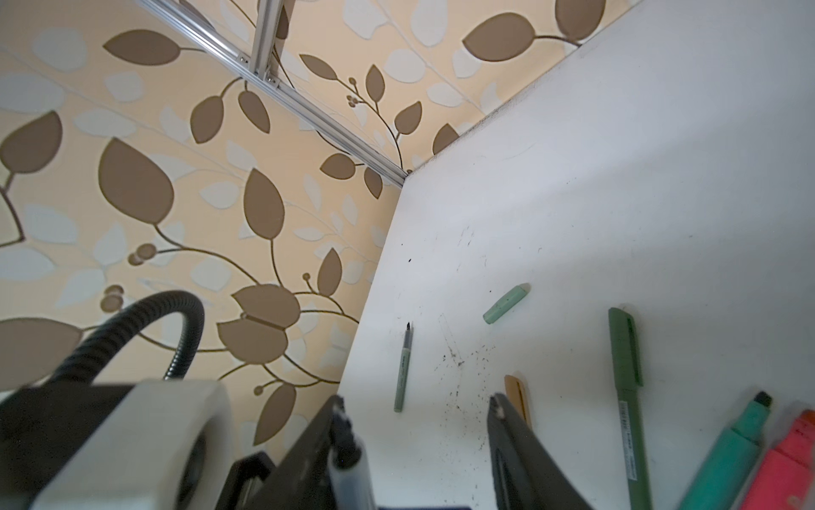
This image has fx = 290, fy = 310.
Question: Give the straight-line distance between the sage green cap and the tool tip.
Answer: 254 mm

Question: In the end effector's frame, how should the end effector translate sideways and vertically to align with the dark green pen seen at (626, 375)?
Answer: right: 155 mm and down: 83 mm

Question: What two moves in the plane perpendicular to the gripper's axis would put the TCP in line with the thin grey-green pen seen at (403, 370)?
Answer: left: 17 mm and down: 254 mm

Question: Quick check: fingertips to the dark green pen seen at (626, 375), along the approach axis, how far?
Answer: 88 mm

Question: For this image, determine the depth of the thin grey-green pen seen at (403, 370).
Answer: 429 mm

